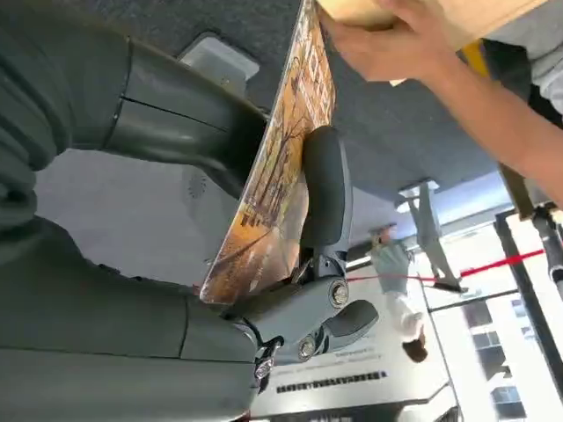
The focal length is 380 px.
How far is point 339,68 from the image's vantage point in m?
1.706

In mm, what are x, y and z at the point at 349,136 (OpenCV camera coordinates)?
(430, -466, 2371)

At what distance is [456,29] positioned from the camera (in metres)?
0.479

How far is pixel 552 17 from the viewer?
65.0 cm

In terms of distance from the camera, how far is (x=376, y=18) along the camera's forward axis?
43.9 cm

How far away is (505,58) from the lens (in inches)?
29.59

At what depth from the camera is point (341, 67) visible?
169.8 centimetres

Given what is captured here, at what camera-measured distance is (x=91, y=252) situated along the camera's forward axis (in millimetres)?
3268

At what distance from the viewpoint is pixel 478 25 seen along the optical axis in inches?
18.78

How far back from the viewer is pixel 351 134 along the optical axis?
236.2 centimetres
